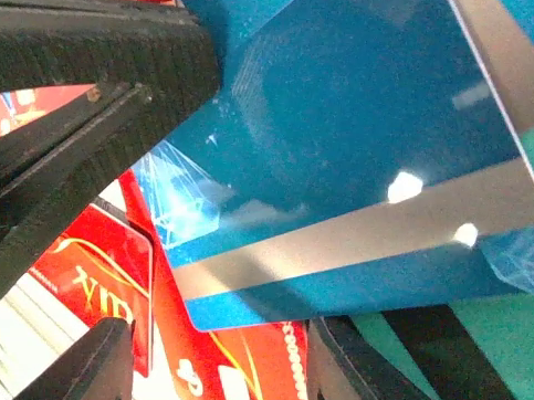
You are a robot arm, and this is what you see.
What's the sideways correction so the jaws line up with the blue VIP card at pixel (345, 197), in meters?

right: 0.021 meters

